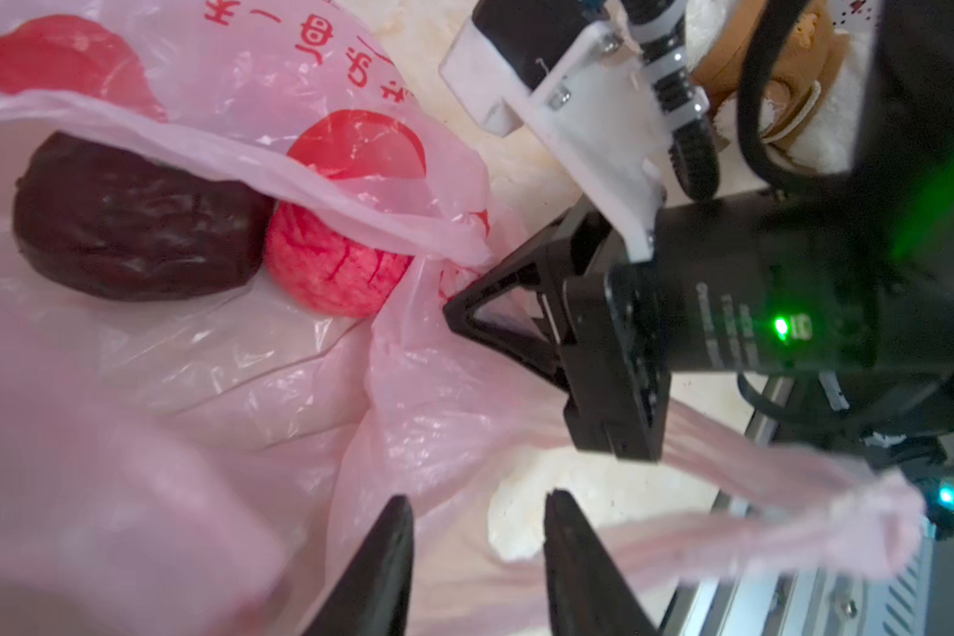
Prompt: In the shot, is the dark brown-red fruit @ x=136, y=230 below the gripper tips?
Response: no

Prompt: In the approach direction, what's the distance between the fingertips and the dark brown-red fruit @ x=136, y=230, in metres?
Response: about 0.074 metres

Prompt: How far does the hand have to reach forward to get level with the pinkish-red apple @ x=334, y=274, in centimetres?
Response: about 9.2 centimetres

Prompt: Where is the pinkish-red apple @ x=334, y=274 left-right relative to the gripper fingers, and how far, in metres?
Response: 0.058 metres to the left

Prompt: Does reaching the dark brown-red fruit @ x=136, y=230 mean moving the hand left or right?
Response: left

